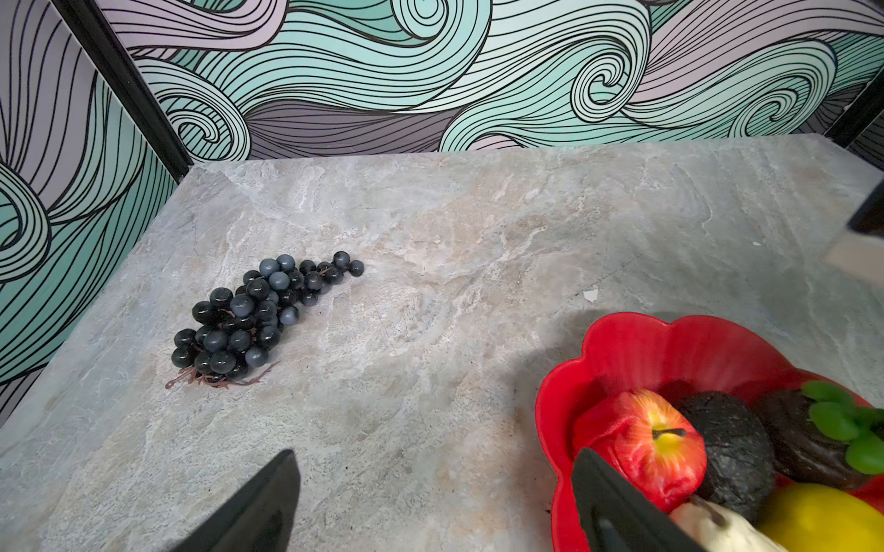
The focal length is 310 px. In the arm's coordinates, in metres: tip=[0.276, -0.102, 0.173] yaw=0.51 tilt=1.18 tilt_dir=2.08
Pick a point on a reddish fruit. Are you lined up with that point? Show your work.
Reddish fruit: at (633, 428)
Spot straight below the gripper: (433, 527)
Error right in the picture ~ 0.123 m
Error up in the picture ~ 0.038 m
Picture right, in the arm's axes = (cos(yaw), sin(yaw)) = (cos(0.51), sin(0.51)) = (0.873, 0.488)
Picture up, in the arm's axes = (-sin(yaw), cos(yaw)) = (-0.488, 0.873)
Move = error right * picture right + error up * picture up = 0.123 * (0.873, 0.488) + 0.038 * (-0.488, 0.873) = (0.089, 0.093) m
New position = tip + move = (0.276, -0.102) + (0.089, 0.093) = (0.365, -0.009) m
Distance to move = sqrt(0.089**2 + 0.093**2) = 0.129 m
Lined up (within 0.02 m)? 0.129 >= 0.02, so no
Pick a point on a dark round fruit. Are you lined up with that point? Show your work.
Dark round fruit: at (185, 338)
Spot straight below the gripper: (433, 527)
Error right in the picture ~ -0.222 m
Error up in the picture ~ 0.128 m
Picture right, in the arm's axes = (cos(yaw), sin(yaw)) = (cos(0.51), sin(0.51)) = (0.873, 0.488)
Picture up, in the arm's axes = (-sin(yaw), cos(yaw)) = (-0.488, 0.873)
Move = error right * picture right + error up * picture up = -0.222 * (0.873, 0.488) + 0.128 * (-0.488, 0.873) = (-0.256, 0.003) m
New position = tip + move = (0.276, -0.102) + (-0.256, 0.003) = (0.020, -0.099) m
Distance to move = sqrt((-0.256)**2 + 0.003**2) = 0.256 m
Lined up (within 0.02 m)? 0.256 >= 0.02, so no
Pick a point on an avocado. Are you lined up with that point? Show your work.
Avocado: at (741, 478)
Spot straight below the gripper: (433, 527)
Error right in the picture ~ 0.195 m
Error up in the picture ~ 0.017 m
Picture right, in the arm's axes = (cos(yaw), sin(yaw)) = (cos(0.51), sin(0.51)) = (0.873, 0.488)
Picture up, in the arm's axes = (-sin(yaw), cos(yaw)) = (-0.488, 0.873)
Move = error right * picture right + error up * picture up = 0.195 * (0.873, 0.488) + 0.017 * (-0.488, 0.873) = (0.162, 0.110) m
New position = tip + move = (0.276, -0.102) + (0.162, 0.110) = (0.438, 0.008) m
Distance to move = sqrt(0.162**2 + 0.110**2) = 0.196 m
Lined up (within 0.02 m)? 0.196 >= 0.02, so no
